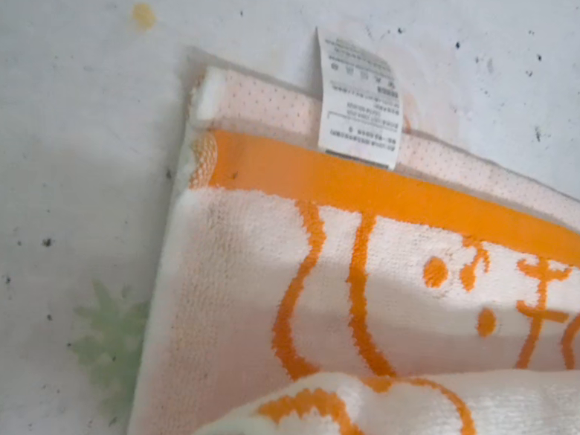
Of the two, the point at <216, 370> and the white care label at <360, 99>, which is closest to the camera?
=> The point at <216, 370>
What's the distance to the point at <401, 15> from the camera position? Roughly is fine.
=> 7 in
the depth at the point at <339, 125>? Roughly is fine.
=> 6 in
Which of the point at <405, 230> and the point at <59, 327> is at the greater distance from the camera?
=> The point at <405, 230>
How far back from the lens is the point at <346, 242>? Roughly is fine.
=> 6 in
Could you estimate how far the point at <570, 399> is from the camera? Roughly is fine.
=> 6 in
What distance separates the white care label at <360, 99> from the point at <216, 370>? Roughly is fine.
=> 4 in
